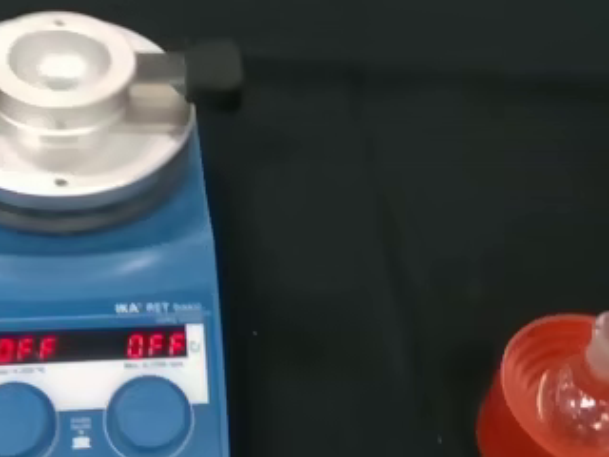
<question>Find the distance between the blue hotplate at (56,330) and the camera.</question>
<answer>559 mm</answer>
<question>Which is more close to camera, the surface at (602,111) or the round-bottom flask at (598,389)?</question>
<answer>the round-bottom flask at (598,389)</answer>
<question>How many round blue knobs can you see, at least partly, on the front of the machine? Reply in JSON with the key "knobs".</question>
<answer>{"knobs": 2}</answer>
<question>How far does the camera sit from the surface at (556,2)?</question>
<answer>900 mm</answer>
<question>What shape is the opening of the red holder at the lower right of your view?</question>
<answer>The opening of the red holder is round.</answer>
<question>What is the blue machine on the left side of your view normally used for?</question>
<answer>It is normally used for heating and stirring liquids in a lab.</answer>
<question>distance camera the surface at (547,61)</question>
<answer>845 mm</answer>
